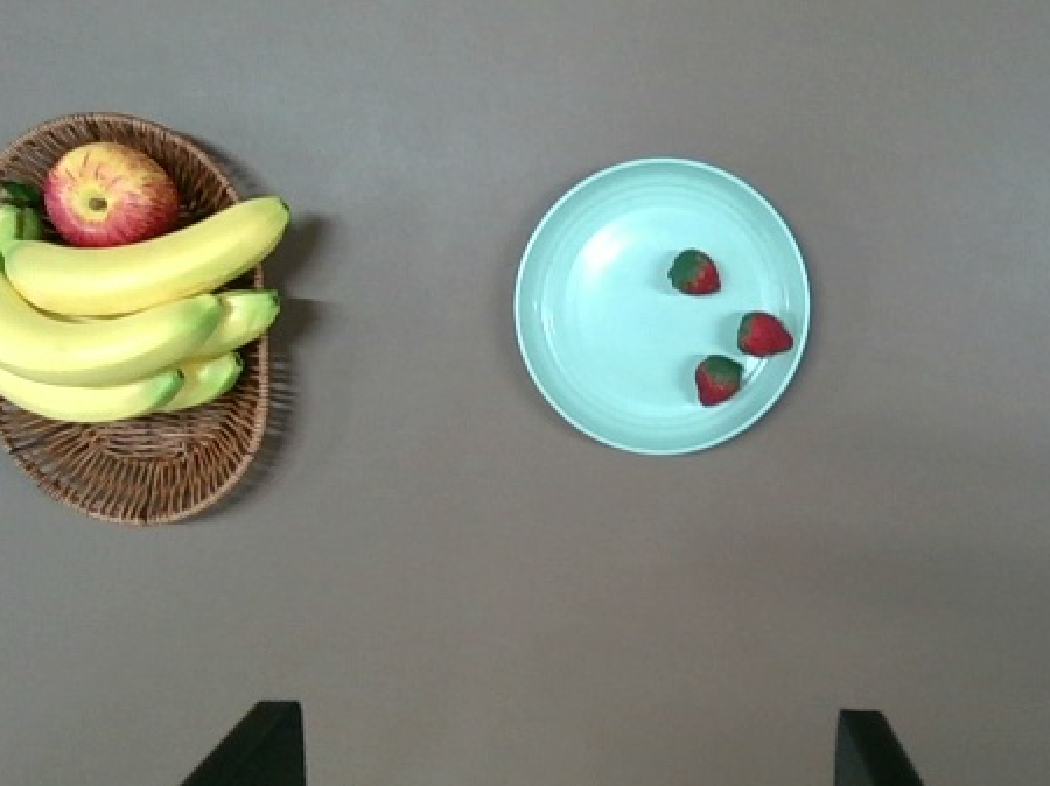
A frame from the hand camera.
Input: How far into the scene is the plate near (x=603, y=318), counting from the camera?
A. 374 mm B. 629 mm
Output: B
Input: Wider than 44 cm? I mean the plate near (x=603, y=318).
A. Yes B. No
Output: B
